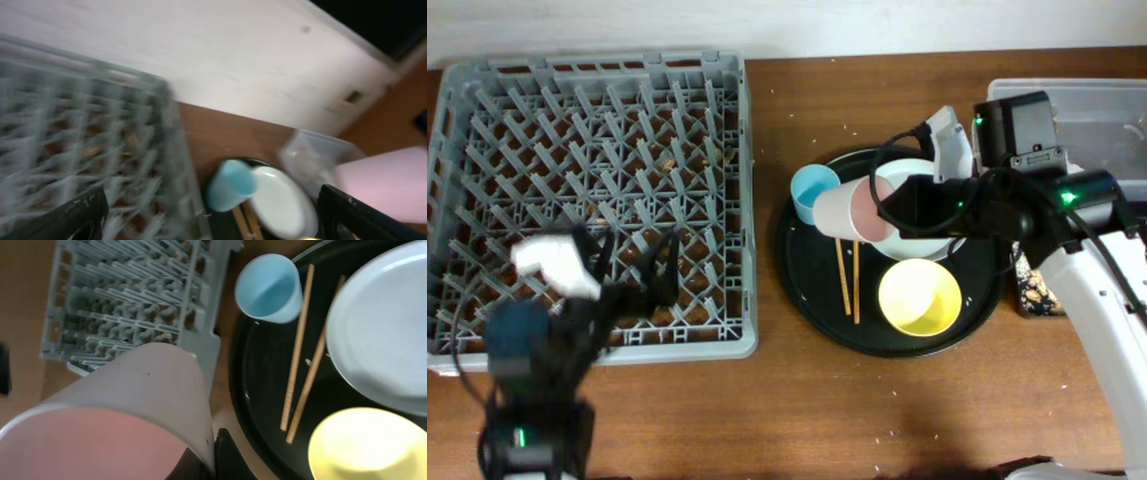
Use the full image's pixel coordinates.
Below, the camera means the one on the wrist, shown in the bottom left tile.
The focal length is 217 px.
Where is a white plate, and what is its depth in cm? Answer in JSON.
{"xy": [380, 326], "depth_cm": 26.2}
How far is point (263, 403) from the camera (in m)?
0.339
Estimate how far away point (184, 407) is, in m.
0.082
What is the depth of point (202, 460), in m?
0.066
